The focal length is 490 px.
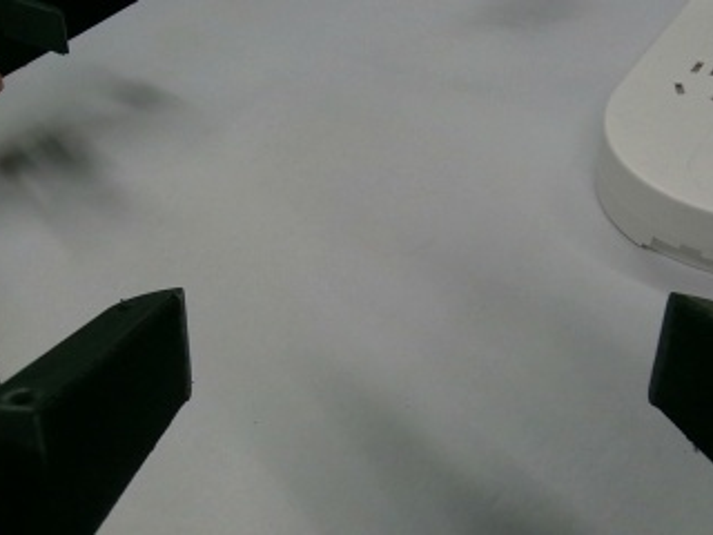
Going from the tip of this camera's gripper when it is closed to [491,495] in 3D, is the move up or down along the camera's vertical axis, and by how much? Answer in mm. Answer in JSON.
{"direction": "down", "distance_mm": 60}

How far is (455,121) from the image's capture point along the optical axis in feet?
0.80

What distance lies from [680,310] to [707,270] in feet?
0.33

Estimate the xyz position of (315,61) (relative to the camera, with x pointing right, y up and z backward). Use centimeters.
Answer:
(-2.8, 13.8, -32.5)

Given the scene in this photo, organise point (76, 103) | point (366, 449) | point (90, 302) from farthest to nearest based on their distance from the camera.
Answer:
point (76, 103) → point (90, 302) → point (366, 449)

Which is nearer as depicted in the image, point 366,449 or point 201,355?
point 366,449

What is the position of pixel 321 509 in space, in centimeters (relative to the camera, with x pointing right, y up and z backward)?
(-1.1, -7.5, -15.0)

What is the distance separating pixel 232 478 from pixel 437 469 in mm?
70

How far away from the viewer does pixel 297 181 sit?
25.2cm

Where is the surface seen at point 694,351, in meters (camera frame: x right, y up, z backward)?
(0.056, -0.014, -0.079)

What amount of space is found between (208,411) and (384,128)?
0.539 feet

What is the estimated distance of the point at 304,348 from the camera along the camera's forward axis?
0.19 metres

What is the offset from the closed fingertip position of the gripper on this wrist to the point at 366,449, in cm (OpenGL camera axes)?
(-0.8, -5.3, -4.5)

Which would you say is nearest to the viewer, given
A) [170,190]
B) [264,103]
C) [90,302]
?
[90,302]

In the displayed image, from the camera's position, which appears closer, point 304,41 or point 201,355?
point 201,355

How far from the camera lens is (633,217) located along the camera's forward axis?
16.6 cm

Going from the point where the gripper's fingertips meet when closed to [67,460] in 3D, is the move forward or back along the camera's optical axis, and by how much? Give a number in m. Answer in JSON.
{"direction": "back", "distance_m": 0.049}

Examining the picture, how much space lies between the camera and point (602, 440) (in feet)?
0.45

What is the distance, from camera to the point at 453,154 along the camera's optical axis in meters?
0.23

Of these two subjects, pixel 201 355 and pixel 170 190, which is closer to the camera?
pixel 201 355

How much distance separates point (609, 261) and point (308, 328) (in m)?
0.12

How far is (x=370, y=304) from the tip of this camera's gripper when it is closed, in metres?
0.08

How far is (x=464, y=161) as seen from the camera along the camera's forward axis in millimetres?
225

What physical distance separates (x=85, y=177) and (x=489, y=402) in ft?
0.96

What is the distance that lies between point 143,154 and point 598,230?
27.2cm

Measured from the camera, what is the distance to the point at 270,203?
0.25 meters

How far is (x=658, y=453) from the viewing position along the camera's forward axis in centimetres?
13.2
